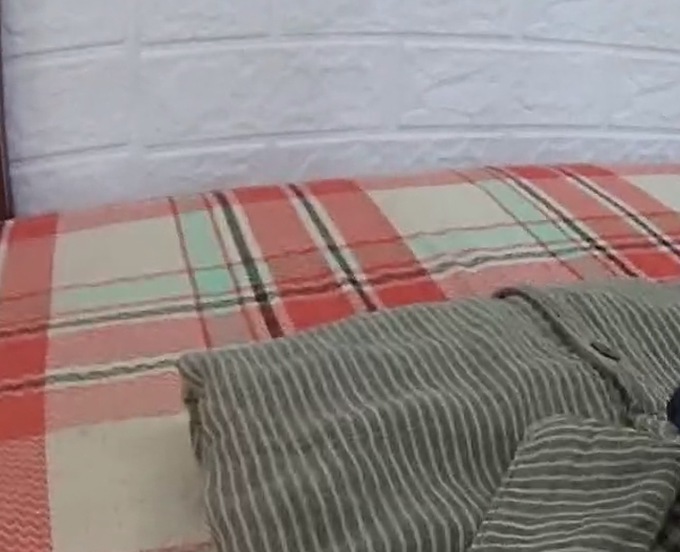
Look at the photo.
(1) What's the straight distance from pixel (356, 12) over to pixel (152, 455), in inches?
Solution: 15.5 inches or so.
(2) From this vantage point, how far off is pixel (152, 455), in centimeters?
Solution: About 29.2 centimeters from the camera.
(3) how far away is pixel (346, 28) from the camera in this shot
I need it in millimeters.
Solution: Around 575 millimeters.
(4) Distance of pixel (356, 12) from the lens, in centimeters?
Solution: That's 57.2 centimeters.
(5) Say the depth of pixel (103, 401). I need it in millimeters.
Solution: Depth: 324 millimeters.
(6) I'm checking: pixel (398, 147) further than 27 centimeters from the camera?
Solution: yes
